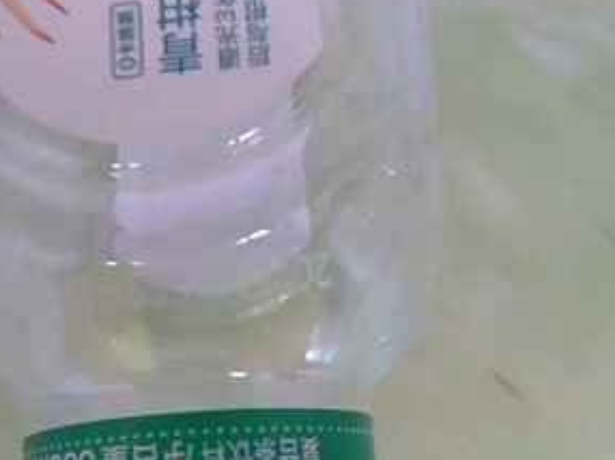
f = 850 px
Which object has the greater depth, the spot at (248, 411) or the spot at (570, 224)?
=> the spot at (570, 224)
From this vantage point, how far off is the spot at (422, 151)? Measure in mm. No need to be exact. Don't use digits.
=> one hundred forty-eight millimetres
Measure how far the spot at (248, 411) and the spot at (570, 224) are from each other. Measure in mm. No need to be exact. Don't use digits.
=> eighty-two millimetres
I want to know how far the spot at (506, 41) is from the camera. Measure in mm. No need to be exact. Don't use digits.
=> one hundred fifty-three millimetres
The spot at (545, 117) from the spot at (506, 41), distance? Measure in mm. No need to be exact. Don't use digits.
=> fifteen millimetres
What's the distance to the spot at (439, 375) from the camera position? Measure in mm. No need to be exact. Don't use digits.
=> one hundred thirty-nine millimetres
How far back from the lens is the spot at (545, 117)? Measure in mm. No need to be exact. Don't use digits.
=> one hundred fifty millimetres
